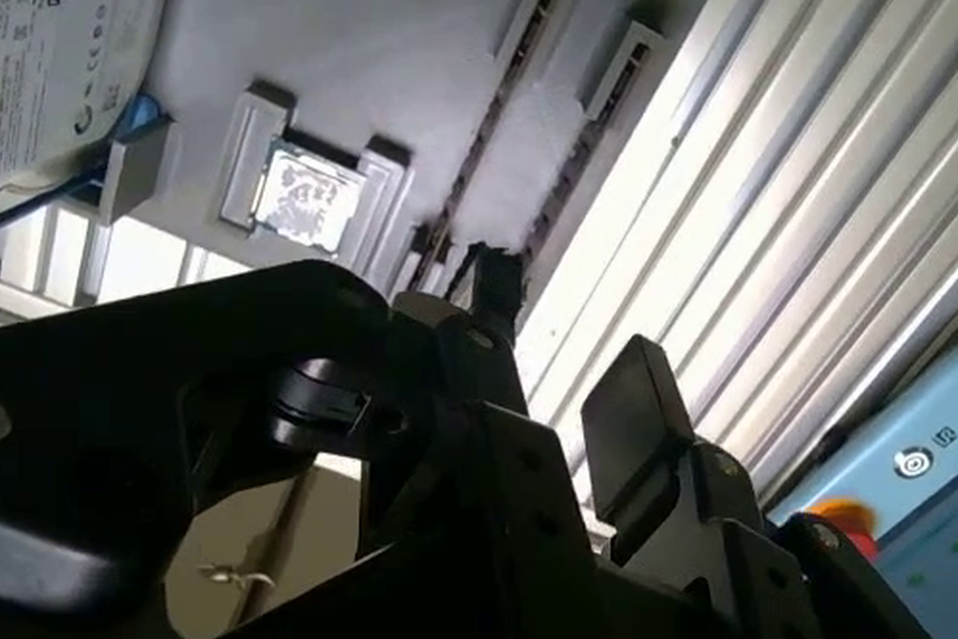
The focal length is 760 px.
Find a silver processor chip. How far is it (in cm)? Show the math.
Position in the image: (306, 194)
Endpoints: (262, 180), (351, 217)
Apparent size = sqrt((351 - 262)^2 + (217 - 180)^2) = 96 px
True size: about 3.6 cm
Distance = focal length * true size / apparent size = 760 * 3.6 / 96 = 28.5 cm
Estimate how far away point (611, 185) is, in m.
0.309
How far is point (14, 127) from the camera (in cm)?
21.1
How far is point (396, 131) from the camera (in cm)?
29.1
